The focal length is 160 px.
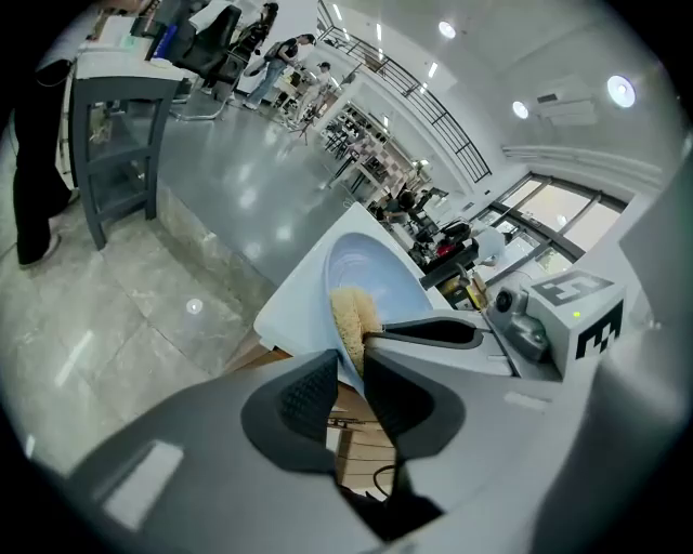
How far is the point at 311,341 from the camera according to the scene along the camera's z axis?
0.396 feet

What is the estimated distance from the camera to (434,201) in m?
4.566

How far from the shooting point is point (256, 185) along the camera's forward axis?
1.052 metres

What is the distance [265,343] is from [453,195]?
6157mm

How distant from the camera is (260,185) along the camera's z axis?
1087mm

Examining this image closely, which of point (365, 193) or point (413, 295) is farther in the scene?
point (365, 193)

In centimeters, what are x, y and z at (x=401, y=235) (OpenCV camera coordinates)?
(98.7, -73.0, 296.5)

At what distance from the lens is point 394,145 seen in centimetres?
401.6

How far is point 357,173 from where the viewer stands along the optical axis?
93.24 inches

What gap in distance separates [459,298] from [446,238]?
219.6 cm

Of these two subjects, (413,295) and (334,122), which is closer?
(413,295)

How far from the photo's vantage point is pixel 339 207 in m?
1.747

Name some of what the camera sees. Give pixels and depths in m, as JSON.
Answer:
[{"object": "tan sponge", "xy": [352, 317], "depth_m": 0.100}]

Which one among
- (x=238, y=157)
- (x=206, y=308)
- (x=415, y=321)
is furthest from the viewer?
(x=238, y=157)

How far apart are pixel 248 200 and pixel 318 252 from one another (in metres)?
1.088

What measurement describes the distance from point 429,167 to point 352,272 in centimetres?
572.7

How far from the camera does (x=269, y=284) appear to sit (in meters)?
0.758

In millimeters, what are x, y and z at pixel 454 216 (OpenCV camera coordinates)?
(3187, -1729, 4315)
